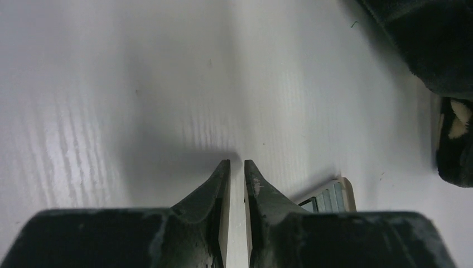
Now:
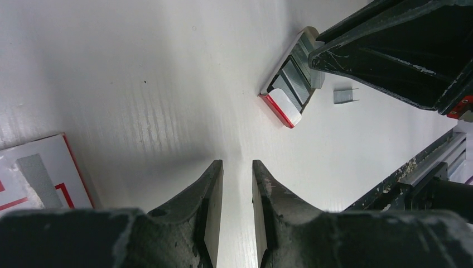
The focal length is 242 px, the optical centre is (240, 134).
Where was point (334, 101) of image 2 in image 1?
hidden
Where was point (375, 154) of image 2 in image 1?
out of view
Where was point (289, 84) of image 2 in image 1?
hidden
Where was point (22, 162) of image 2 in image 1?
out of view
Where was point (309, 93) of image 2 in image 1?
hidden
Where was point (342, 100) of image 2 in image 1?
hidden
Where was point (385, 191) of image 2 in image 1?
out of view
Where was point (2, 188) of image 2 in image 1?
out of view
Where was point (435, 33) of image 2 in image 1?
out of view
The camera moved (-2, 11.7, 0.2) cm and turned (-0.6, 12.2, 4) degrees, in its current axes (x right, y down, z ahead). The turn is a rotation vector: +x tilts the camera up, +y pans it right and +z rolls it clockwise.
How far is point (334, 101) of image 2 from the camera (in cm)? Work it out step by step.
In image 1: hidden, so can't triangulate
Estimated depth ≈ 23.9 cm
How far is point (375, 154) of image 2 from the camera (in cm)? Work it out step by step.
In image 1: out of view, so can't triangulate
Estimated depth ≈ 30.5 cm
